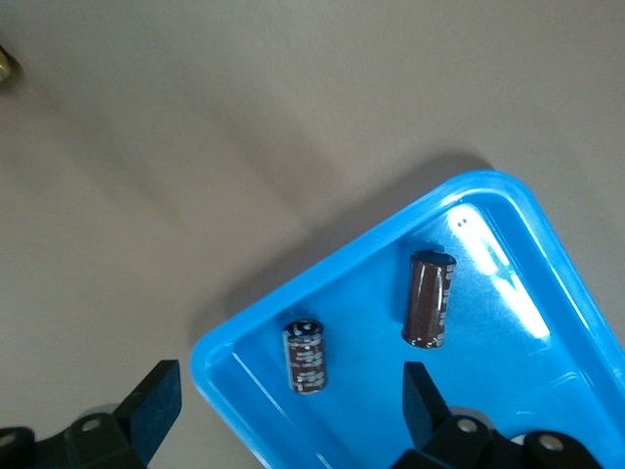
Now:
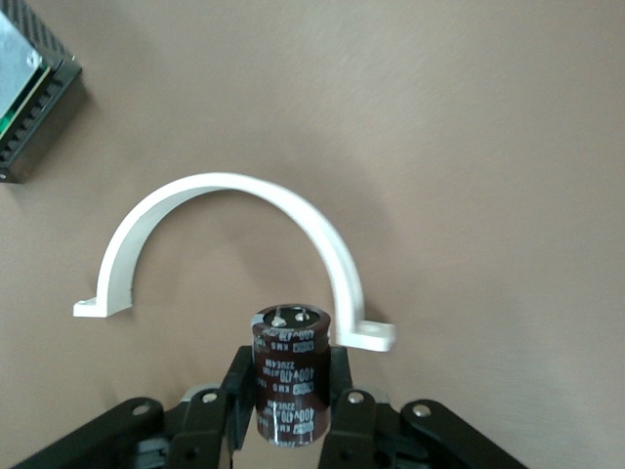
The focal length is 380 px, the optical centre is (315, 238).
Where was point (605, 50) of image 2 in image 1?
out of view
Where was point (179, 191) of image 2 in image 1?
out of view
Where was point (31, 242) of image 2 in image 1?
out of view
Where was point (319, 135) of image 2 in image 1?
out of view
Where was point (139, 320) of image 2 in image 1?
out of view
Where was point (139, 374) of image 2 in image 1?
out of view
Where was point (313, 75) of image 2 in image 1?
out of view
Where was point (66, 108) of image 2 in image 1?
out of view
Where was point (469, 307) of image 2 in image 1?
out of view
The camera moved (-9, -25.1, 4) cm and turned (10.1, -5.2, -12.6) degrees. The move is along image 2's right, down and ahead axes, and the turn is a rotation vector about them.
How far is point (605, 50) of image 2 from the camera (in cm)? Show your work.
Same point in image 1: out of view, so can't triangulate
Depth by eye ≈ 18.5 cm
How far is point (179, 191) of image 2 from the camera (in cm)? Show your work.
Same point in image 1: out of view, so can't triangulate
Depth by eye ≈ 21.9 cm
